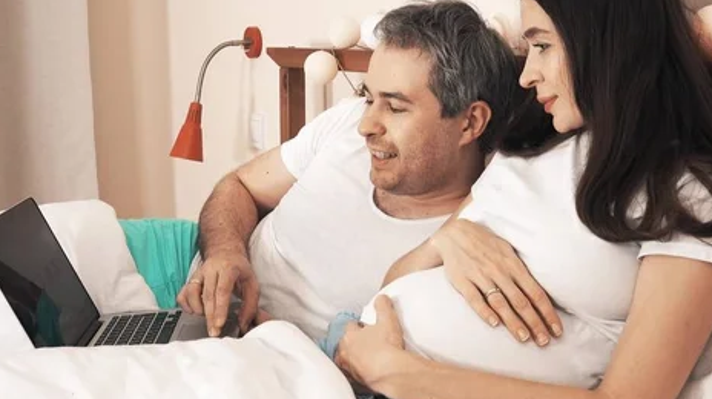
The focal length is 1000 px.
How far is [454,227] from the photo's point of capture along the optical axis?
4.49 ft

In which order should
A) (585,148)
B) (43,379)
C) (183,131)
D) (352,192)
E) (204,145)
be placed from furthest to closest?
1. (204,145)
2. (183,131)
3. (352,192)
4. (585,148)
5. (43,379)

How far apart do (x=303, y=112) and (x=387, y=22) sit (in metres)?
0.59

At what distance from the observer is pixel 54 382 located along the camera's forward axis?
3.57 feet

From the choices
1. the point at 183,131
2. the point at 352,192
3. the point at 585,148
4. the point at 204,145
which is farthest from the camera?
the point at 204,145

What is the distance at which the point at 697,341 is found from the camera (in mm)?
1137

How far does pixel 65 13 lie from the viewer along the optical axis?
267 centimetres

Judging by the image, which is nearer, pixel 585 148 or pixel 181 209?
pixel 585 148

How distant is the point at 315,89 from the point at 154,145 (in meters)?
0.88

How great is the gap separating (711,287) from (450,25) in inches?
26.8

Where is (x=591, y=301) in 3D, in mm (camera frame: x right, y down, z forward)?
(291, 126, 1233)

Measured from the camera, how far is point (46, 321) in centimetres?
145

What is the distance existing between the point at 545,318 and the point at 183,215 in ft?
6.35

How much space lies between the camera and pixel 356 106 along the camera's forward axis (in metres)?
1.91

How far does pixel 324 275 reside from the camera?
173cm

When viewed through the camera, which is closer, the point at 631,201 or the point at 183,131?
the point at 631,201

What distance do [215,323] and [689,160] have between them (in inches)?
29.9

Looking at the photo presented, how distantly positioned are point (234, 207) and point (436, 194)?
48 cm

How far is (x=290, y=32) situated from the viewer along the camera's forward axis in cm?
239

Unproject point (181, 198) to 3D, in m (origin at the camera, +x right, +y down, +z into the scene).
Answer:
(-0.53, 0.00, 3.01)

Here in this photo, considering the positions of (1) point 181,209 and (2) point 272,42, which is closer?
(2) point 272,42

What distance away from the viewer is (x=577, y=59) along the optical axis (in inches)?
50.1

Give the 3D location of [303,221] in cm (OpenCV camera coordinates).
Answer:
(-10, 4, 180)
